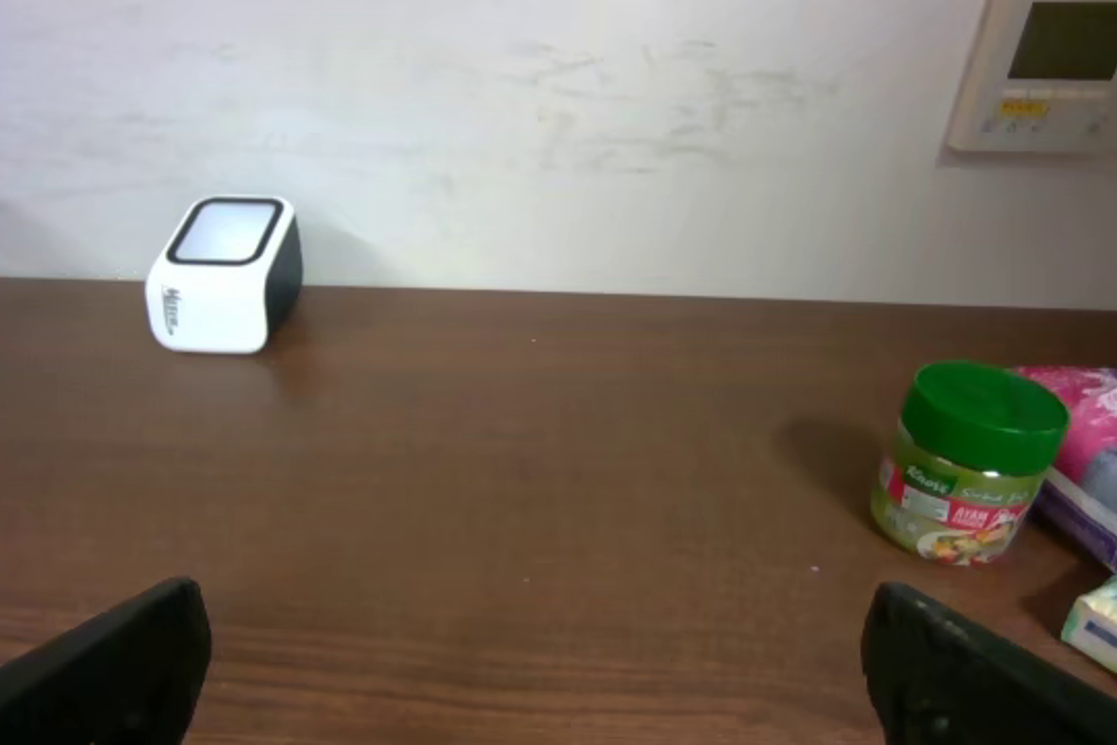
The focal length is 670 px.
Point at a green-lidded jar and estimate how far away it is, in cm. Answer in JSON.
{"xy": [981, 431], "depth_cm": 29.5}
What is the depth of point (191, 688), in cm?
9.1
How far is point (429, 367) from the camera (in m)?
0.499
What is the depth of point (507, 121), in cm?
55.9
